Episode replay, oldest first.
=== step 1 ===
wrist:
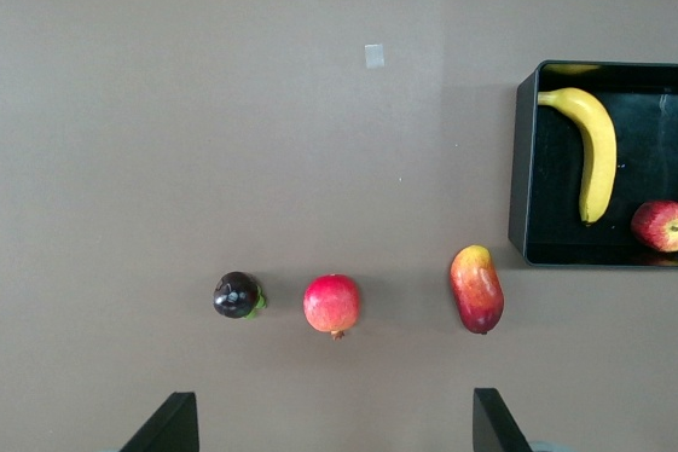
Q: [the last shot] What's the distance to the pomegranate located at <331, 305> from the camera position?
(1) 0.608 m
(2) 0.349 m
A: (1) 0.608 m
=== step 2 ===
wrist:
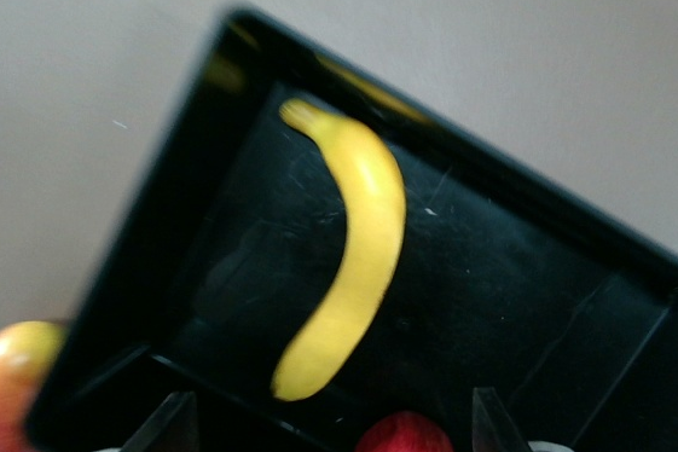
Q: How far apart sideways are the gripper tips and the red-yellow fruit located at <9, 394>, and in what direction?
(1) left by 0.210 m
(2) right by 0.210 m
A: (1) left by 0.210 m
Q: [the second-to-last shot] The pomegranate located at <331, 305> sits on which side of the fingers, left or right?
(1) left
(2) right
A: (1) left
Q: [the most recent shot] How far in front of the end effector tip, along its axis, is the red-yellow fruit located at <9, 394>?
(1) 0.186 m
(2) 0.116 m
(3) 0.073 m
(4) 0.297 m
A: (2) 0.116 m
